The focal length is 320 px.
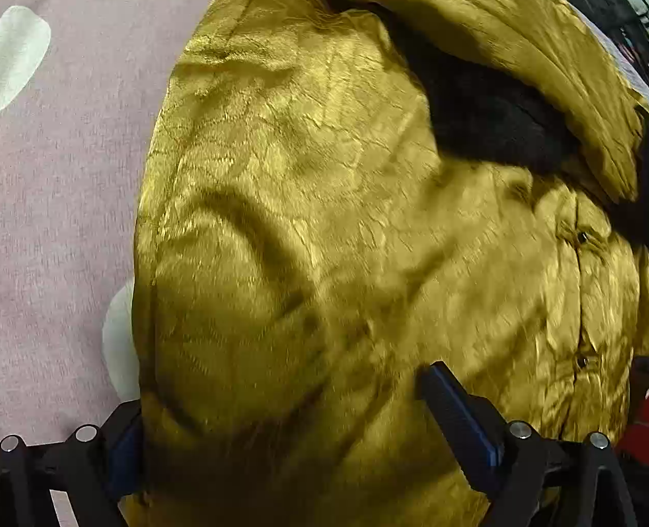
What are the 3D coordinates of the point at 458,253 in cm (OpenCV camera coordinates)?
(6.4, -0.5, 13.9)

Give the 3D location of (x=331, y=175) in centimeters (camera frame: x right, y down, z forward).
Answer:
(0.3, -3.5, 12.1)

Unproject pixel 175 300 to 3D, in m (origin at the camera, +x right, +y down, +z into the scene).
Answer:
(-0.049, 0.012, 0.094)

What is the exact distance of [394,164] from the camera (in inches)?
5.11

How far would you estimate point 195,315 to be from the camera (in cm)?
9.6

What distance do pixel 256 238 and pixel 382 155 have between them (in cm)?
6.6

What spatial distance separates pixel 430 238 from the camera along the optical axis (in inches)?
5.28

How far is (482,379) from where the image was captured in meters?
0.14

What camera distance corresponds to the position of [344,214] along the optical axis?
4.73 inches

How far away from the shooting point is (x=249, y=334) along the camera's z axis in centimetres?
10.1

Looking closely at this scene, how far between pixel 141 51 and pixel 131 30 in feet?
0.07

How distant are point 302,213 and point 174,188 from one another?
0.05m

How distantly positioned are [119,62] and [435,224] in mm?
165

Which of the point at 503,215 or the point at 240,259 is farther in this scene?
the point at 503,215

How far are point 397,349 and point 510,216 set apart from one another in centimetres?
10.2

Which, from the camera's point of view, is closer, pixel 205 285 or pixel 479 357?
pixel 205 285

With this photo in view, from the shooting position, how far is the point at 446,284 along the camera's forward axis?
13.6 centimetres

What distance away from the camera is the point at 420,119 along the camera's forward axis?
0.452 ft

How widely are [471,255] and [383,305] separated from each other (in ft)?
0.18

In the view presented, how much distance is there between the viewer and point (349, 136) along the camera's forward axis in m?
0.12
